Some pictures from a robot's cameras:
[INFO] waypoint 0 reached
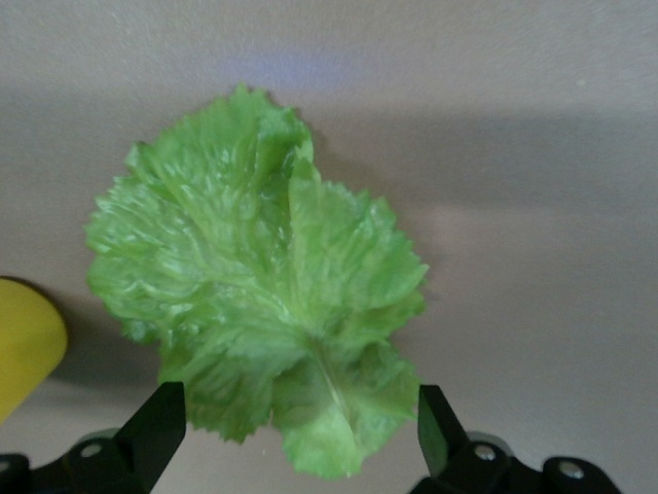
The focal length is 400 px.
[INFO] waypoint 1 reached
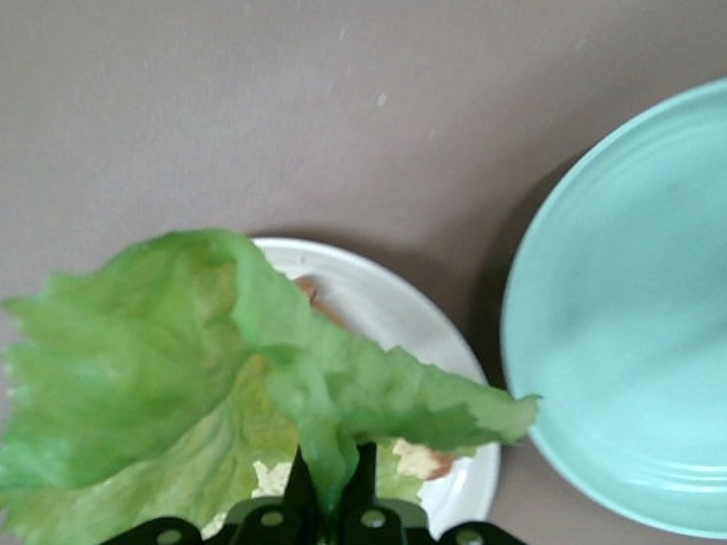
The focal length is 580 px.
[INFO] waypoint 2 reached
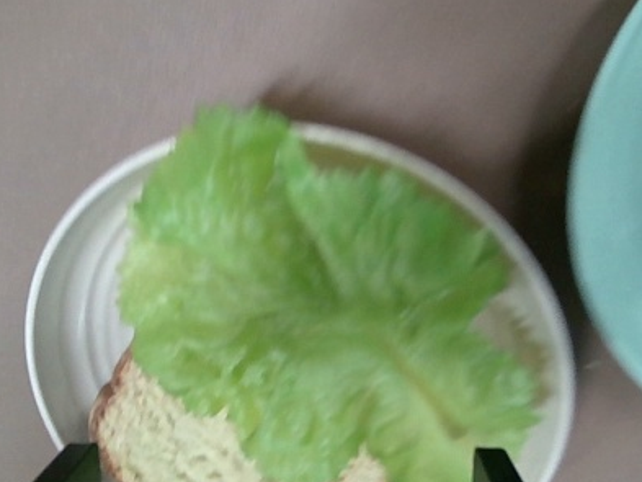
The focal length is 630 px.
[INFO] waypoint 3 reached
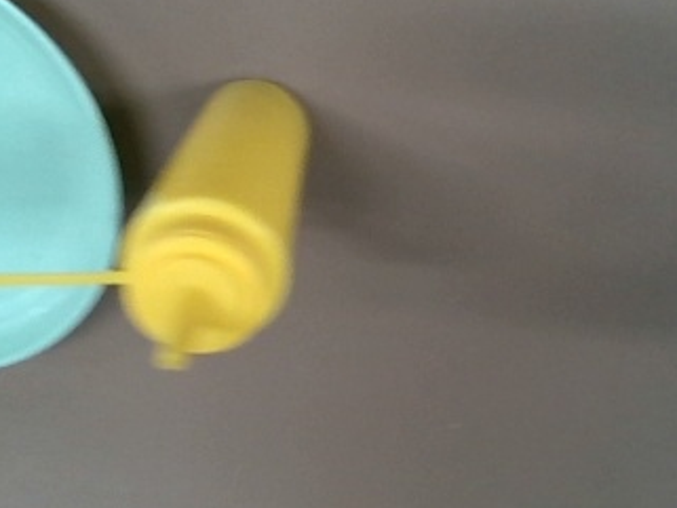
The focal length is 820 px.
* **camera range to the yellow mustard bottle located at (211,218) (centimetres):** 22.8
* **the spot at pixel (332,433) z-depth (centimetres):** 43.0
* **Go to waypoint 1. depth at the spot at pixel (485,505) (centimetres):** 26.4
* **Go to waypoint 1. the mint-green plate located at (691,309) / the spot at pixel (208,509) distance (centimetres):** 21.6
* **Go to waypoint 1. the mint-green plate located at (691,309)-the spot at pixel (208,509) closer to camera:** spot at pixel (208,509)
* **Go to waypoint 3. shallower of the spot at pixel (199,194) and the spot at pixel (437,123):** spot at pixel (199,194)
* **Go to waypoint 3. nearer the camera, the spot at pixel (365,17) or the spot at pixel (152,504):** spot at pixel (365,17)
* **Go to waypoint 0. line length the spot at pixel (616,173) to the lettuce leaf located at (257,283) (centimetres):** 13.3
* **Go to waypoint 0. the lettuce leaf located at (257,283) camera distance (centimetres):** 14.5
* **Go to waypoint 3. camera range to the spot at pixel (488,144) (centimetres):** 35.6
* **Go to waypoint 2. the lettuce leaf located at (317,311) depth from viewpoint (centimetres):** 19.7
